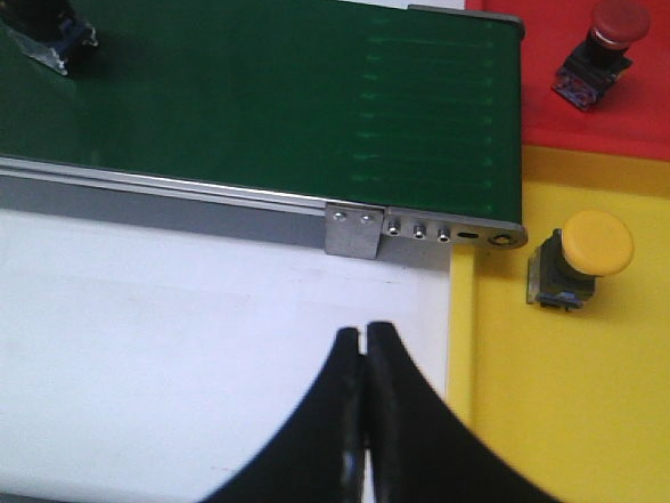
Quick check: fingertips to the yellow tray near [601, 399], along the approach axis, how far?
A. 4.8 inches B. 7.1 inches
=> B
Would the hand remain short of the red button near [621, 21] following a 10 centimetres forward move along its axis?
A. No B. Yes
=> B
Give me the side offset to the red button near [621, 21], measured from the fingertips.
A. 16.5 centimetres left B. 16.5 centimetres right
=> B
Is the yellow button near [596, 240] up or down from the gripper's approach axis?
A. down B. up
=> A
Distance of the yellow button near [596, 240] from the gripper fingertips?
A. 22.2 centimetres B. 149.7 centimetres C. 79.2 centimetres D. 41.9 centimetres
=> A
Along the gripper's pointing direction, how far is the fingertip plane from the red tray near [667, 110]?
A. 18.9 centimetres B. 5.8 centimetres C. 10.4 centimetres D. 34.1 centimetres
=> D
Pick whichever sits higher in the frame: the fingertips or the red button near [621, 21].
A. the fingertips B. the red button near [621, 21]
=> B
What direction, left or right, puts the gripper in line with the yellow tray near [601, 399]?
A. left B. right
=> B
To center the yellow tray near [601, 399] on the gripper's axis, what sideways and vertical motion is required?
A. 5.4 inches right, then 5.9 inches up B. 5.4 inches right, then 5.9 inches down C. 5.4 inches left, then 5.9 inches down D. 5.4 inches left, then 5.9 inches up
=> B
